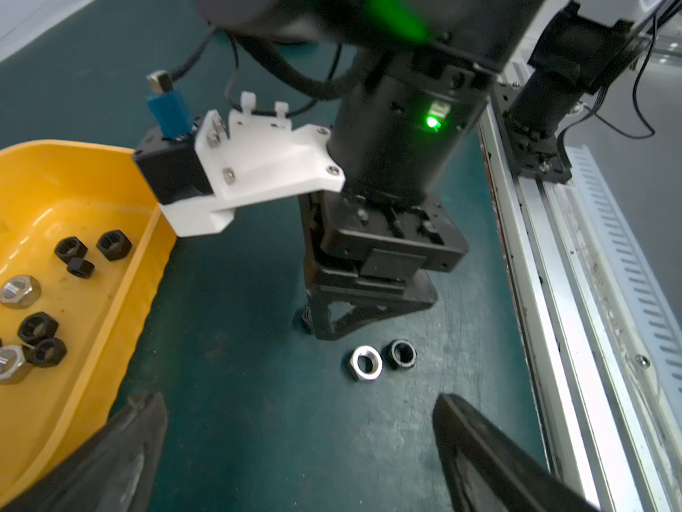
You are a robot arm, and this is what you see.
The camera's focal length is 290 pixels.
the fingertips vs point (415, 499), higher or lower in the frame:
Higher
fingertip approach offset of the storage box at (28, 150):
19.7 centimeters
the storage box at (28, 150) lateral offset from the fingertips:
Left: 23.7 centimeters
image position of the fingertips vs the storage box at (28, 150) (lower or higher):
Lower
